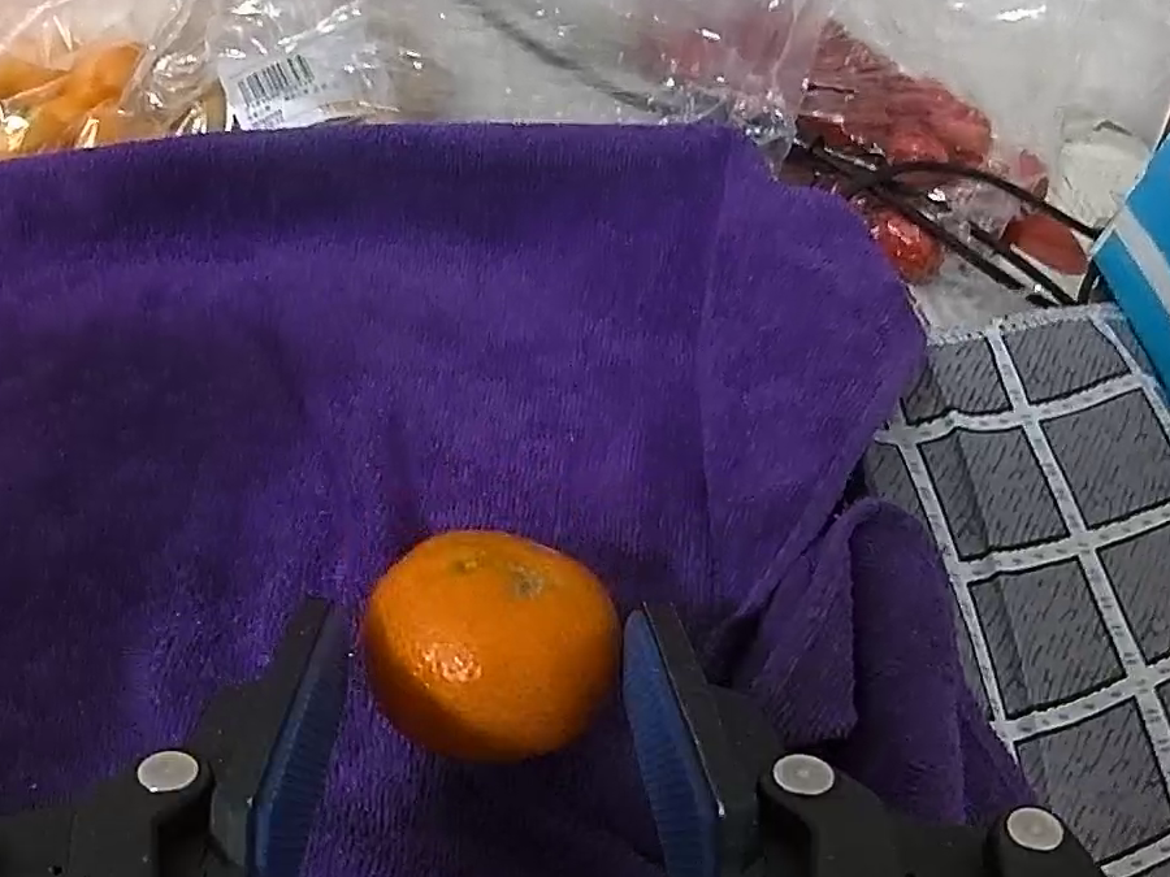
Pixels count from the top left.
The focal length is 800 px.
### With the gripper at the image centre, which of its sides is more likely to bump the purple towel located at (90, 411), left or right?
Left.

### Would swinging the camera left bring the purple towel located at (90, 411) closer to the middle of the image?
Yes.

